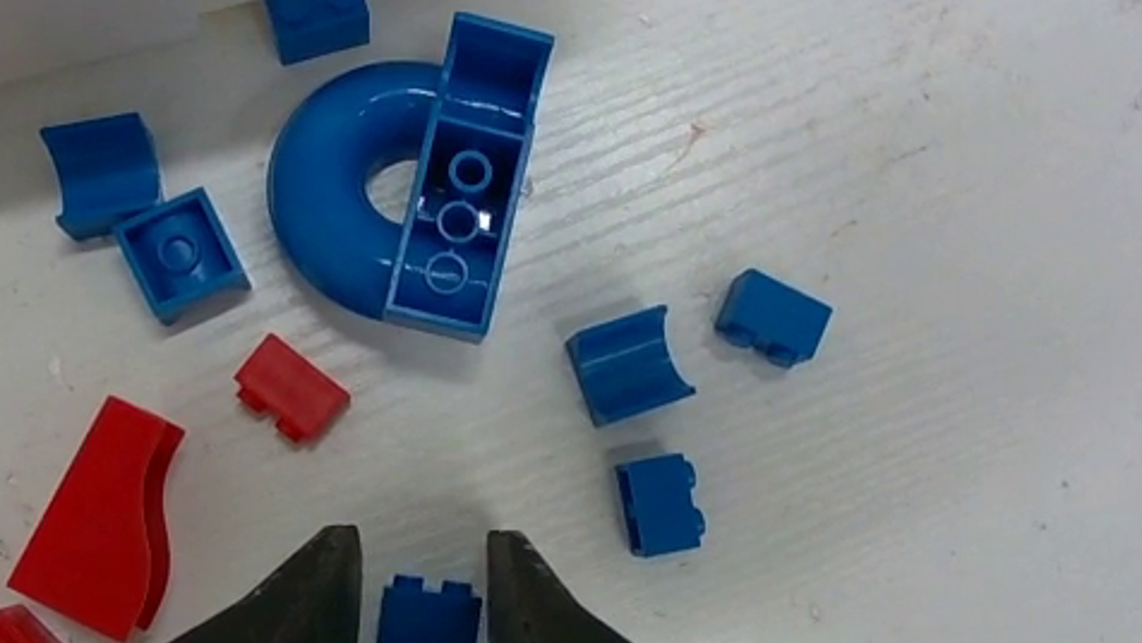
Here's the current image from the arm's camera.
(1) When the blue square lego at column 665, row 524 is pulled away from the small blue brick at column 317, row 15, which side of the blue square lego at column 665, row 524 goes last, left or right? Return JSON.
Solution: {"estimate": "left"}
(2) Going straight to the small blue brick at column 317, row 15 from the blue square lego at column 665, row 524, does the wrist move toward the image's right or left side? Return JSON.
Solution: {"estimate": "left"}
